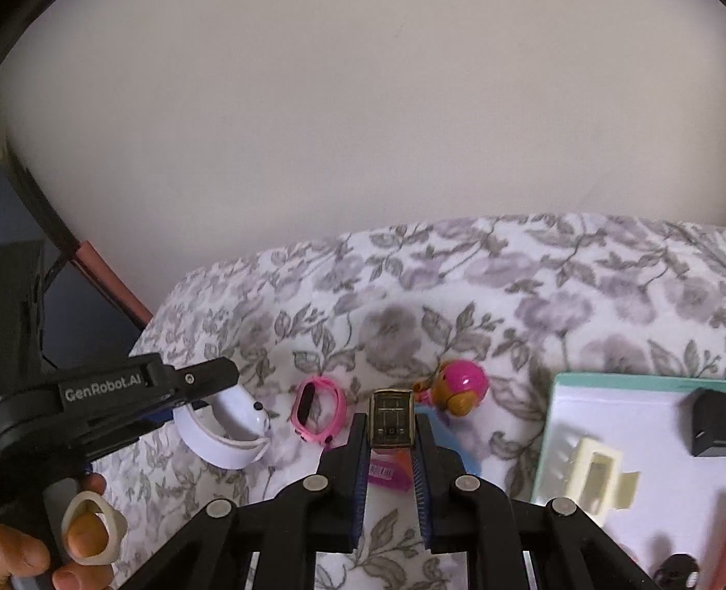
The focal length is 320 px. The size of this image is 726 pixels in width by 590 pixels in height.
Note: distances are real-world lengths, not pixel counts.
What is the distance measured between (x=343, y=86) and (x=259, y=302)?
0.334 metres

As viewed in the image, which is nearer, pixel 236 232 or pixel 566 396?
pixel 566 396

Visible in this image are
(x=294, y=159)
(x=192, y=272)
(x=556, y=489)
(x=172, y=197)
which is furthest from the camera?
(x=192, y=272)

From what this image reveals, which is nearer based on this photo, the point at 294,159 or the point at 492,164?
the point at 492,164

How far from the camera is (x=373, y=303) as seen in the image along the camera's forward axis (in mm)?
343

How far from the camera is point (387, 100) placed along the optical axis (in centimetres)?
34.0

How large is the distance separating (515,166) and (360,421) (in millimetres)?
352

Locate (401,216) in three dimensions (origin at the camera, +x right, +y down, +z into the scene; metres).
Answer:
(0.054, -0.114, 0.448)

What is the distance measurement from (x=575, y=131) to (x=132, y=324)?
1.799 m

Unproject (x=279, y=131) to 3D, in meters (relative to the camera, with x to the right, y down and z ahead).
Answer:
(-0.128, -0.250, 0.424)

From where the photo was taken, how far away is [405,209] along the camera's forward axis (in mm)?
438

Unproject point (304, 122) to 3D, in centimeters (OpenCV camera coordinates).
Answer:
(-8.6, -24.8, 40.1)

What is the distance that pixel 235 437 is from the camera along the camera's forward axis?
158mm

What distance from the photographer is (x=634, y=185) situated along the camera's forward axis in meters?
0.264

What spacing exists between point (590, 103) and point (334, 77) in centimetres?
30.5

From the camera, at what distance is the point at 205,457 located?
0.140 meters

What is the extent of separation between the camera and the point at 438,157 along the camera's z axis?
36.9 centimetres

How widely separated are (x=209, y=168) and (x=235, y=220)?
0.127m

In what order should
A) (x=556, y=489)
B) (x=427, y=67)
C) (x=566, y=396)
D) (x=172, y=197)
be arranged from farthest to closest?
(x=172, y=197) > (x=427, y=67) > (x=566, y=396) > (x=556, y=489)

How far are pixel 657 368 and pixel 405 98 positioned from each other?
1.249 ft

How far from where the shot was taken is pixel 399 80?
12.45 inches

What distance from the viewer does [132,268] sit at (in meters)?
1.080

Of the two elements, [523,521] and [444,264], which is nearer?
[523,521]
